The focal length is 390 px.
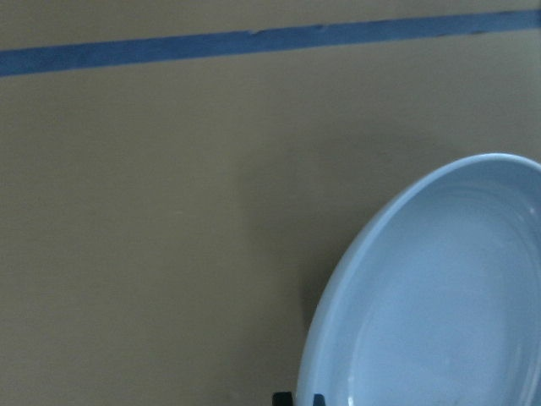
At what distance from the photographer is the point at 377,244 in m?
0.18

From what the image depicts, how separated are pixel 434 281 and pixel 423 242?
2.3 centimetres

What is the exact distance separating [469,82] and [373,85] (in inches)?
2.35

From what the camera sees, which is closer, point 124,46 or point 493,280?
point 124,46

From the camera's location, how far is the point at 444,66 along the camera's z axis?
8.39 inches

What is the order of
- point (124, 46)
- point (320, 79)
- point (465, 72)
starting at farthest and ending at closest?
point (465, 72) → point (320, 79) → point (124, 46)

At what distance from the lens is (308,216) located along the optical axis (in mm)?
197

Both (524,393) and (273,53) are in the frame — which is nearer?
(273,53)

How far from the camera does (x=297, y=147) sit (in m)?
0.19

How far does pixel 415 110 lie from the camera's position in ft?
0.69

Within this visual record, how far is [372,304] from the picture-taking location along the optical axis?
0.599 ft

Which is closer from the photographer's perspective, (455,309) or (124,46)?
(124,46)

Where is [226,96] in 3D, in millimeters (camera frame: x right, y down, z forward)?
(-21, -51, 186)

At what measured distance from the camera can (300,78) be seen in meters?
0.19

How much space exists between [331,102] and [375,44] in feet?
0.13

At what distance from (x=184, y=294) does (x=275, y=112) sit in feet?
0.32

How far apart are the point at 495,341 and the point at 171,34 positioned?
0.23 meters

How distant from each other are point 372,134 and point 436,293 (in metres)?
0.09

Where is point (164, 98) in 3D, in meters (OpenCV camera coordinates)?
(-0.049, -0.049, 0.180)

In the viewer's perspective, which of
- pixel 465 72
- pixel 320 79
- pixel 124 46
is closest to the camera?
pixel 124 46

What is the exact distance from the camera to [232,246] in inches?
7.35

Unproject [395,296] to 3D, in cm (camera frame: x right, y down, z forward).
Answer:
(5.9, 4.4, 18.7)

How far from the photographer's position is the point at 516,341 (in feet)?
0.72
